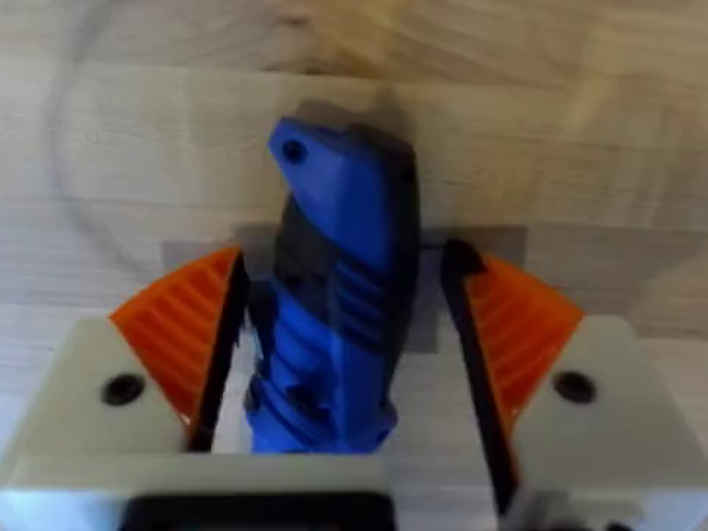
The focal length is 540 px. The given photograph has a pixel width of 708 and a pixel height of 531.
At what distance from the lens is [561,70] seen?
184 mm

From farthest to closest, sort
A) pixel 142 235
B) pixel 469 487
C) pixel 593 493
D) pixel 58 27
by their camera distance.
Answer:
pixel 469 487 → pixel 142 235 → pixel 58 27 → pixel 593 493

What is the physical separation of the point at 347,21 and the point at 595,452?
14.4 centimetres

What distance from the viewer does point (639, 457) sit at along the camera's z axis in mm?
114

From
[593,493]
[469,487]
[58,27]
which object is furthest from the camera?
[469,487]

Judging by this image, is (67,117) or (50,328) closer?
(67,117)

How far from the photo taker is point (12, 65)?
7.04 inches

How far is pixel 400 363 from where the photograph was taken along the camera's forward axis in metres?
0.231

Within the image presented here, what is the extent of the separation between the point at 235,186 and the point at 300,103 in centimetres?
3.9

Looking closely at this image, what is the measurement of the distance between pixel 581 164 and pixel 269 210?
115 millimetres

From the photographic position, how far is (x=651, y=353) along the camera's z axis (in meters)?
0.231

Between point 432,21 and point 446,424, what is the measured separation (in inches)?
6.54

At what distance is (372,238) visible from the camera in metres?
0.183

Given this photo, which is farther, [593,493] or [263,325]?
[263,325]

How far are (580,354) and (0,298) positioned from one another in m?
0.214

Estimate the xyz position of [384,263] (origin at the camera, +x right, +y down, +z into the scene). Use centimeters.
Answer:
(1.0, -0.1, 17.8)

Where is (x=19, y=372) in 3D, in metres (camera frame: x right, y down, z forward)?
(-0.144, 0.046, 0.228)

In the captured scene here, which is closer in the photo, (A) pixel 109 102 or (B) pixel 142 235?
(A) pixel 109 102

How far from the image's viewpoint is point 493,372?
144 mm

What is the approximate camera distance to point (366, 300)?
0.575 ft

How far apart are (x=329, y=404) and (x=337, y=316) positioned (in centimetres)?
4.4

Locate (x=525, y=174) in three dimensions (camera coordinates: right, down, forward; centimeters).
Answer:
(6.3, -3.3, 19.9)

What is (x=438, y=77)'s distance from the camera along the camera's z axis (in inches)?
7.26
